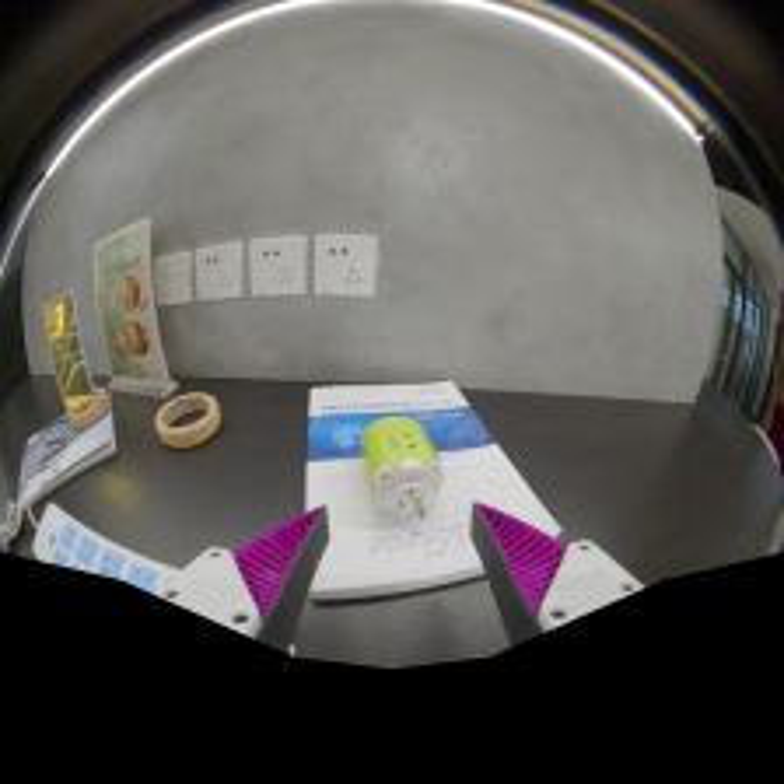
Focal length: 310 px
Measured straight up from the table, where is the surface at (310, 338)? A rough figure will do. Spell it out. three inches
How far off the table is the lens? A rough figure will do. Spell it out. nine inches
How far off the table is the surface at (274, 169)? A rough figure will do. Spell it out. thirteen inches
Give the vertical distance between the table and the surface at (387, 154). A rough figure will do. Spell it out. fourteen inches
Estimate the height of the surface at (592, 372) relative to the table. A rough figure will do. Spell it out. two inches
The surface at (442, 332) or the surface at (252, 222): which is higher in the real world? the surface at (252, 222)
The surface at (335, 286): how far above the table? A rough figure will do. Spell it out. six inches
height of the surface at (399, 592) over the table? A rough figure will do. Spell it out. zero inches
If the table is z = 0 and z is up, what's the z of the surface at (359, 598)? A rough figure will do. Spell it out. zero inches
